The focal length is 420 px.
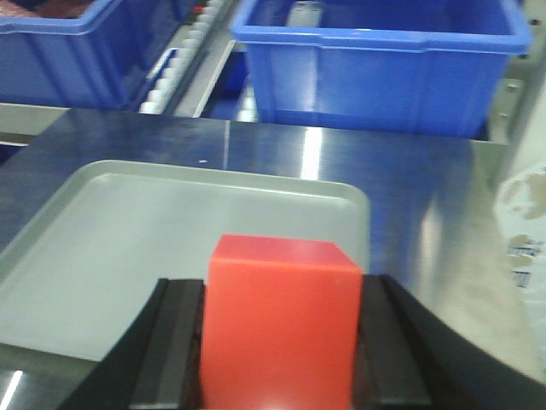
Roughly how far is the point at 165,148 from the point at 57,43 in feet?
0.72

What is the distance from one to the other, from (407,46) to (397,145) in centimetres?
12.2

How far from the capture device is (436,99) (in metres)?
0.55

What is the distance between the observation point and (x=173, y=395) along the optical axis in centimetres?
7.5

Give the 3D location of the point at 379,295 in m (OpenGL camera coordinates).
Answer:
(0.027, -0.026, -0.104)

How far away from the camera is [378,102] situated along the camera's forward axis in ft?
1.86

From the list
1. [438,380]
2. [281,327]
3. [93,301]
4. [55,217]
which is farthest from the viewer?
[55,217]

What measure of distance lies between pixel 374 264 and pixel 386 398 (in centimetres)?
33.9

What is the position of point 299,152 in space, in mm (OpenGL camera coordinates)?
(38, 50, -544)

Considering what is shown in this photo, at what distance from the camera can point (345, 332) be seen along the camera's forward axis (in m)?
0.10

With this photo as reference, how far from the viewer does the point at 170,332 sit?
93mm

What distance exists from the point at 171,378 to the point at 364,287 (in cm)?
5.1

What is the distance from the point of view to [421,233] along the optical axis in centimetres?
43.2

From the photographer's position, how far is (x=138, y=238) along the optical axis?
1.464 ft

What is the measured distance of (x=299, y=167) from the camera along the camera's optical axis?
0.52 metres

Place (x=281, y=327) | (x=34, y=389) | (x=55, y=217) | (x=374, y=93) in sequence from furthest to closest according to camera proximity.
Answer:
(x=374, y=93) → (x=55, y=217) → (x=34, y=389) → (x=281, y=327)

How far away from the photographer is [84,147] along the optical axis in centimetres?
58.4

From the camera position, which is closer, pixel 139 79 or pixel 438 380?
pixel 438 380

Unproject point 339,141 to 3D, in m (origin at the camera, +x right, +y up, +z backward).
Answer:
(0.092, 0.066, -0.558)

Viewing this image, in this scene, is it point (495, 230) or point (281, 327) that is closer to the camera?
point (281, 327)

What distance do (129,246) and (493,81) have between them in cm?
46.5

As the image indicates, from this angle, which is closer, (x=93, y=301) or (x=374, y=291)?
(x=374, y=291)

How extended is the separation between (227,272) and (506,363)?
33.2 centimetres
